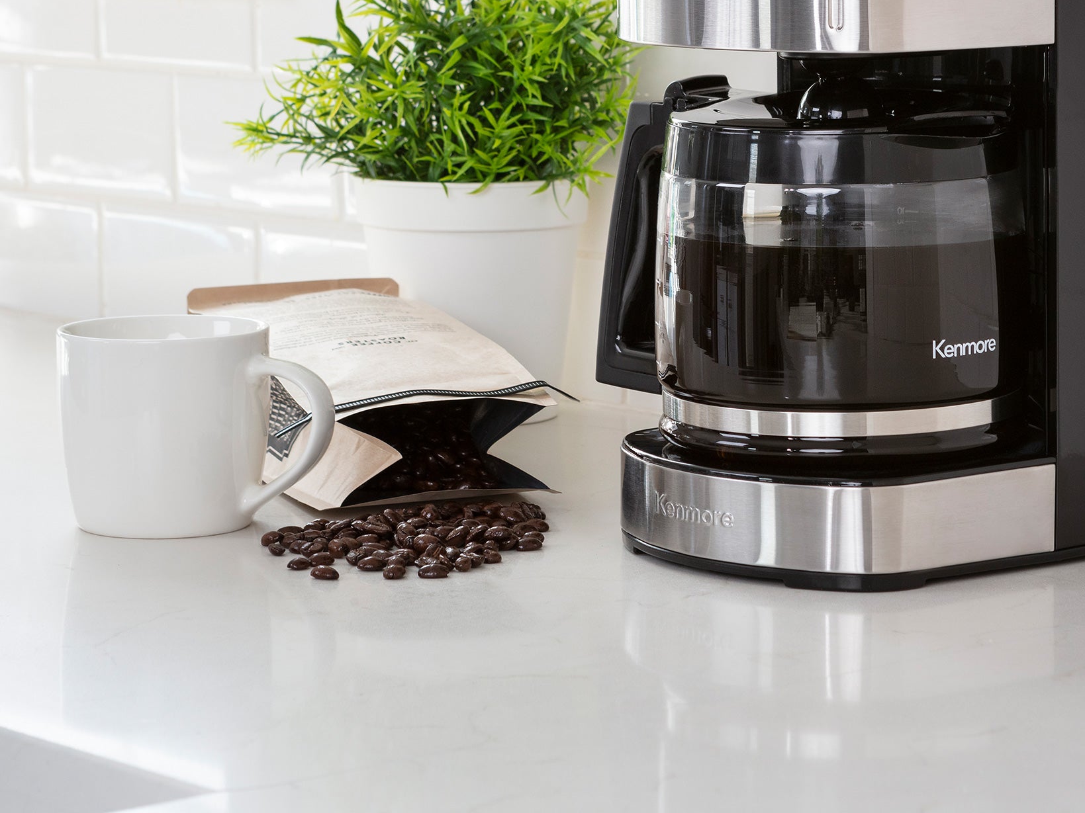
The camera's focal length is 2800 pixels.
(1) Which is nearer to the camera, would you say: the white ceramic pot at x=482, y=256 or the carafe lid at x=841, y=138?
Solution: The carafe lid
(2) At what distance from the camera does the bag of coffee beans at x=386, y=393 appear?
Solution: 1.22 metres
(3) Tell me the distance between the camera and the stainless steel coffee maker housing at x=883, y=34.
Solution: 1.08 metres
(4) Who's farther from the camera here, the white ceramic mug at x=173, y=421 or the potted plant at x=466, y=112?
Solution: The potted plant
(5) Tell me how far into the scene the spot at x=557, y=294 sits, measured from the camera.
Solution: 1.41 metres
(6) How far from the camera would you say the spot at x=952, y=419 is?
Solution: 1.12 metres
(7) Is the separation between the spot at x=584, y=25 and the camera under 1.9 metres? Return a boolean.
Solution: True
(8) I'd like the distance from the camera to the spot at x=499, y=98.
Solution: 1.38 metres
